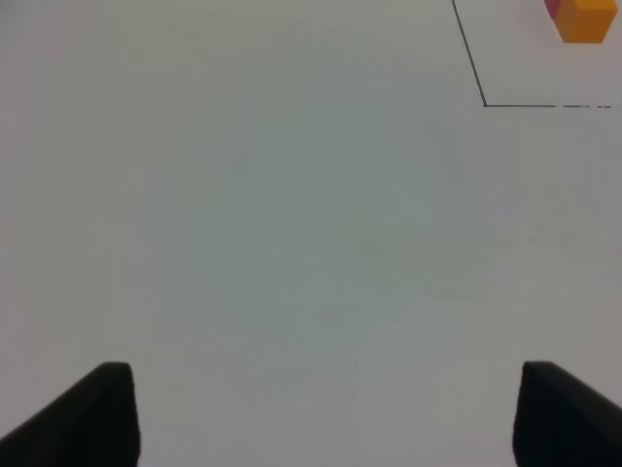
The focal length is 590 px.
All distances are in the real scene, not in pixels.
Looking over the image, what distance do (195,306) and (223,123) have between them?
166 mm

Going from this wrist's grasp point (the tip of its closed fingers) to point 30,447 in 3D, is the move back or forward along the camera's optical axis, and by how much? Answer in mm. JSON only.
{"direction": "back", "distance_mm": 32}

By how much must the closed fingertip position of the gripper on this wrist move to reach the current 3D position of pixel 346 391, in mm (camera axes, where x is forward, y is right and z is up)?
(215, 14, -58)

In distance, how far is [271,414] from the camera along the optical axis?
0.329m

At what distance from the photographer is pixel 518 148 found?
462 millimetres

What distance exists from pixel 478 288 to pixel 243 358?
0.158 metres

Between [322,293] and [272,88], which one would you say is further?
[272,88]

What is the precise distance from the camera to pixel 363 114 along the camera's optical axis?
0.479m

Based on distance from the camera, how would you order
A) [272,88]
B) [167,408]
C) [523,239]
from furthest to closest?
[272,88] > [523,239] > [167,408]

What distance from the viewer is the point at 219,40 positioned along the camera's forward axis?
0.526 m

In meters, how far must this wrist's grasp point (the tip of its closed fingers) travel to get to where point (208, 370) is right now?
0.233

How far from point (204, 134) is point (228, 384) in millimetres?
206

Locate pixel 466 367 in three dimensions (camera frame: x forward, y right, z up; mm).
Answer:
(351, 89, -77)

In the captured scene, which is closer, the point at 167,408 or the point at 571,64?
the point at 167,408

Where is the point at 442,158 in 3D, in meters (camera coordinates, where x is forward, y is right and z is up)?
(0.453, 0.097, 0.061)

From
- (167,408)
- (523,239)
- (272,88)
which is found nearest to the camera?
(167,408)

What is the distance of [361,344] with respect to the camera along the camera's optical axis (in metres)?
0.357

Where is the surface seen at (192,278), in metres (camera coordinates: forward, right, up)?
(0.379, -0.079, -0.027)

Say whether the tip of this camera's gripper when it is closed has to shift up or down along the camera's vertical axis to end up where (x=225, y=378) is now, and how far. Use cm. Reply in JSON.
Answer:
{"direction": "down", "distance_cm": 5.1}

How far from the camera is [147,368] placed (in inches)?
13.45

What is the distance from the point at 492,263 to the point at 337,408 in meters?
0.147

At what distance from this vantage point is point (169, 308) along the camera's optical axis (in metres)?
0.366

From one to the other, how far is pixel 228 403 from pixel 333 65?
30.9cm

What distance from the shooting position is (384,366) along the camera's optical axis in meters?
0.349

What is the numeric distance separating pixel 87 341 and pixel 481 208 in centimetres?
27.6

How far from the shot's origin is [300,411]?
0.331 meters

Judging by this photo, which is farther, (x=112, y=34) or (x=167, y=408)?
(x=112, y=34)
